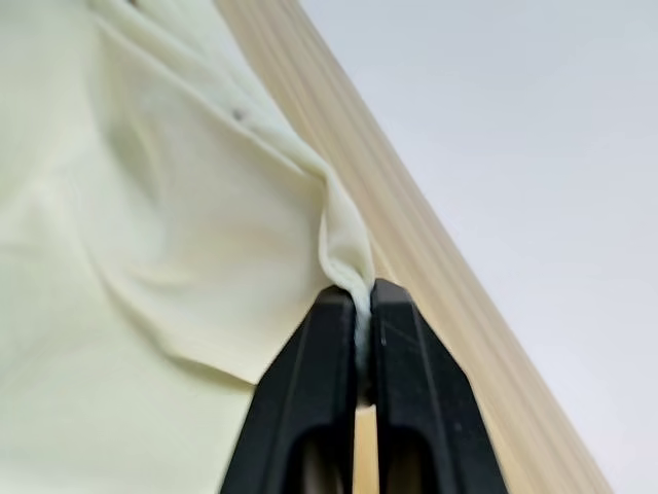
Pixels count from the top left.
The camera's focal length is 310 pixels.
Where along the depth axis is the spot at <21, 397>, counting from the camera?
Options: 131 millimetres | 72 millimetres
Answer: 131 millimetres
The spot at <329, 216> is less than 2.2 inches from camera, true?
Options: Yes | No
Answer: No
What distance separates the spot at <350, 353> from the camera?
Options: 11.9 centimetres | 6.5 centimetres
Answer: 6.5 centimetres
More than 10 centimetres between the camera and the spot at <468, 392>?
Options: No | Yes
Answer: No
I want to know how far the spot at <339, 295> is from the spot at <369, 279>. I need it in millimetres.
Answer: 9 millimetres.
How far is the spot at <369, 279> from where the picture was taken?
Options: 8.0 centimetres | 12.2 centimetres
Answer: 8.0 centimetres
